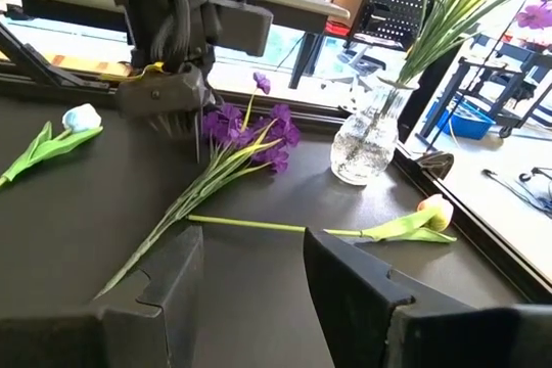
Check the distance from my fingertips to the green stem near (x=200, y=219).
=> 211 millimeters
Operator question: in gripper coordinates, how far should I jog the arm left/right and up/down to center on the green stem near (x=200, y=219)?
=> left: 39 millimeters / down: 86 millimeters
